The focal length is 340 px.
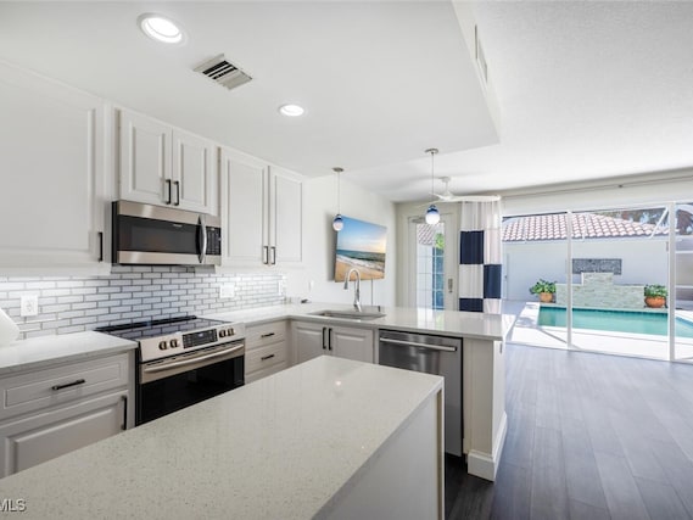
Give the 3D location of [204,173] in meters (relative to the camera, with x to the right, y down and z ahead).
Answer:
(-1.06, -0.64, 2.44)

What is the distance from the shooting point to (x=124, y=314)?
2.22 m

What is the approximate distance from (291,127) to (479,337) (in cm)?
185

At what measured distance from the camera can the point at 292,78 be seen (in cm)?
171

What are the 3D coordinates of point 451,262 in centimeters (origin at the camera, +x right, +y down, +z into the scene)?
(179, 4, 589)

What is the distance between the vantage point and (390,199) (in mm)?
6019

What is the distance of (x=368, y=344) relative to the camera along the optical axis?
2.52 metres

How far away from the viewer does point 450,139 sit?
8.21ft

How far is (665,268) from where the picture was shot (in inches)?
191

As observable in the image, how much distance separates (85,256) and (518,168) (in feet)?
14.7

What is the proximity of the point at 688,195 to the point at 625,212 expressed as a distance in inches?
29.5

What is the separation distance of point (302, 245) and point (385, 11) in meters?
2.39

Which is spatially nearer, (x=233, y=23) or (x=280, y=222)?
(x=233, y=23)

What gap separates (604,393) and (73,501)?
4395mm

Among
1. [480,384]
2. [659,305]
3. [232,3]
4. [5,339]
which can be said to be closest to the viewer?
[232,3]

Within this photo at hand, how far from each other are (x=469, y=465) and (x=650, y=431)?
5.64 feet

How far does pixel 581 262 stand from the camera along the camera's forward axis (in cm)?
548

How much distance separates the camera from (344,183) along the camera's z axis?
471 centimetres

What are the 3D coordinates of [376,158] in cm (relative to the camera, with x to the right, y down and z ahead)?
(26, -89, 297)

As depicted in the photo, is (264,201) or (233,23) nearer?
(233,23)

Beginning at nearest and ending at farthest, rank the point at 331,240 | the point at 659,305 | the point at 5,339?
the point at 5,339 → the point at 331,240 → the point at 659,305

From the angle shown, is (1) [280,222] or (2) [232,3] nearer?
(2) [232,3]

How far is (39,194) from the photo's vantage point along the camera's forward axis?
5.26ft
